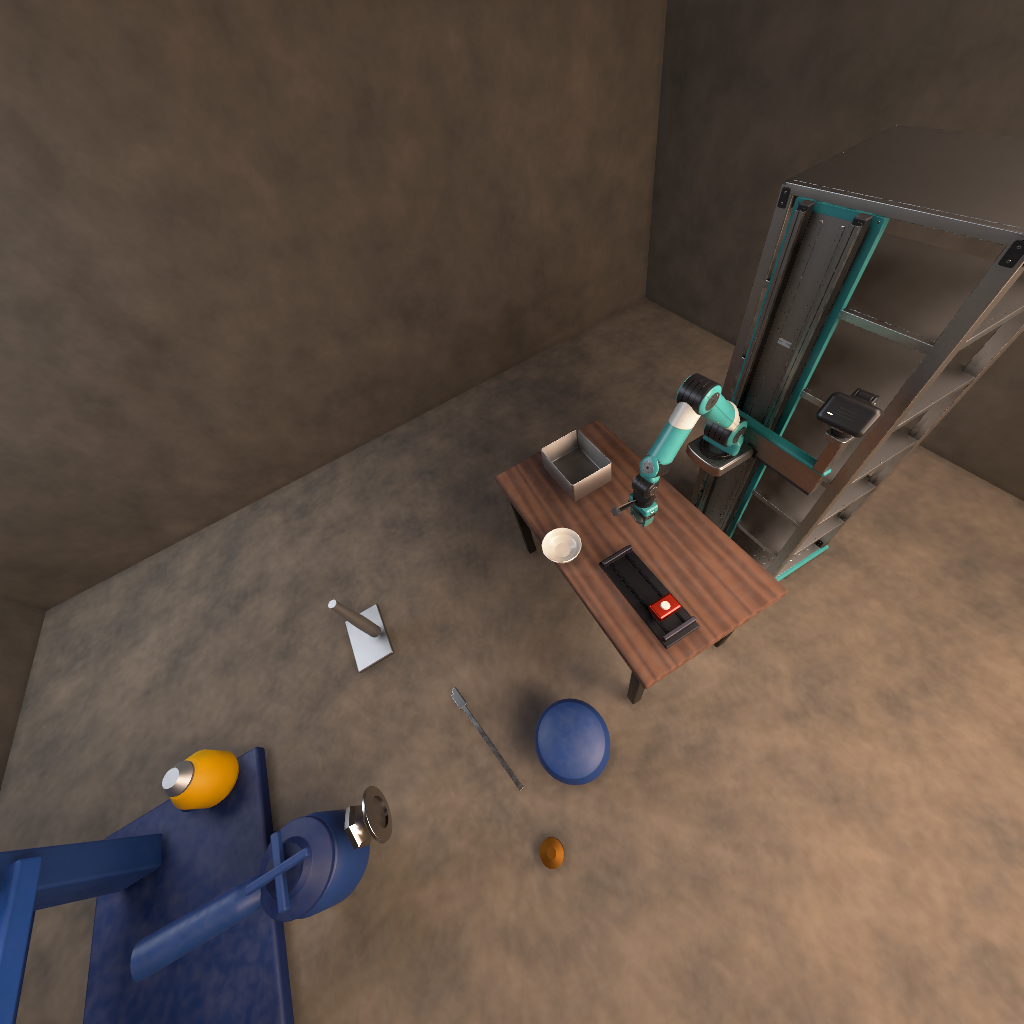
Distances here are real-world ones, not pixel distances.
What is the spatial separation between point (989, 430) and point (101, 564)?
223.02 inches

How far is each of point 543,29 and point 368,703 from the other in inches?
148.37

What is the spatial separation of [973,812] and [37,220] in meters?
4.552

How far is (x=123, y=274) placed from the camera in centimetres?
200.8

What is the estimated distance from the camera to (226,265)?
217.0cm

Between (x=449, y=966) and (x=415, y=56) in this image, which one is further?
(x=415, y=56)

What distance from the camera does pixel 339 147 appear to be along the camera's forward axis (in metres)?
2.068

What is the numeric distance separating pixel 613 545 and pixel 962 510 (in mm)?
2028

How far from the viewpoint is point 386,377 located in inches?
119.63

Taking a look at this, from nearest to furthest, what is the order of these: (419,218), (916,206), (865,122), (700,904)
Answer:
(916,206), (700,904), (865,122), (419,218)

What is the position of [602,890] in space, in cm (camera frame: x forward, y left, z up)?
(154.5, -35.5, -148.3)

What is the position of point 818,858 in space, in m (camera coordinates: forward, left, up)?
(1.476, -1.148, -1.297)

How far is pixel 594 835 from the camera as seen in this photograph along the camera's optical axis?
1.641m

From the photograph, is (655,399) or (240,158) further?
(655,399)

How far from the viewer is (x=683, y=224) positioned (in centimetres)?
295.9

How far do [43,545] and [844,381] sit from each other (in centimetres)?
451.5

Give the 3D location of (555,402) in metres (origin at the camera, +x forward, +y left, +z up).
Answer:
(3.160, -0.349, 0.878)

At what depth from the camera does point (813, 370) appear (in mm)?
1177

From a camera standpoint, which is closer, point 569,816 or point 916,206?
point 916,206

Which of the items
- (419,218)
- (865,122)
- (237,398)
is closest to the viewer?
(865,122)

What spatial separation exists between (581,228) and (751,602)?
295.7cm

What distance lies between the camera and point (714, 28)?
85.37 inches

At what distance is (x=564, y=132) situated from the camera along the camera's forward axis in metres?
2.504
